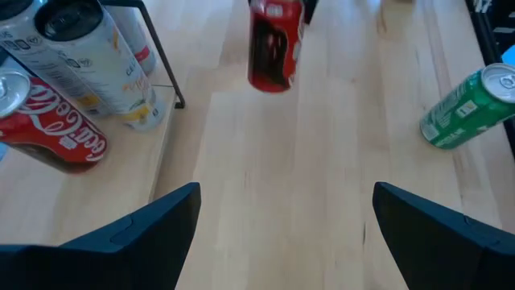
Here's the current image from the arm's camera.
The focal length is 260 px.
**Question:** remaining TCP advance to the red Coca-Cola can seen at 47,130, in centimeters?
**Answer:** about 14.1 cm

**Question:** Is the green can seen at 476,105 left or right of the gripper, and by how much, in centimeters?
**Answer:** 24.2 cm to the right

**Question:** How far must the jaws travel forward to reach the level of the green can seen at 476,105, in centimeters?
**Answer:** about 20.3 cm

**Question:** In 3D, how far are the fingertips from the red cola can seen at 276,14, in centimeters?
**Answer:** about 22.8 cm

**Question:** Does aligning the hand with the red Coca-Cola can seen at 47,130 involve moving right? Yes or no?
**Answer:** no

